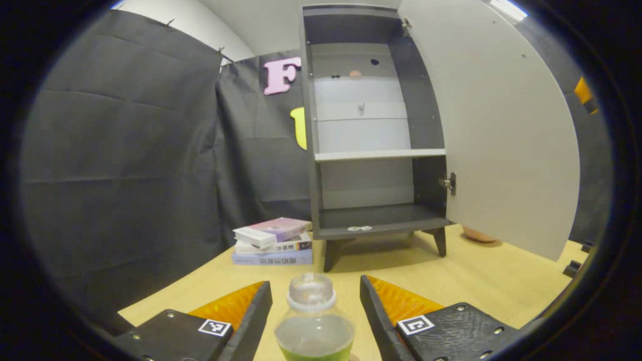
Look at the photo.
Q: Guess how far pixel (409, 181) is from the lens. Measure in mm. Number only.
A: 745
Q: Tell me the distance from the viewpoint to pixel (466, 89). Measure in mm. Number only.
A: 312
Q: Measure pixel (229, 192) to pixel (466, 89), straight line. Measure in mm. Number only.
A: 1227
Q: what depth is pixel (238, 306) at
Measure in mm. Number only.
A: 102
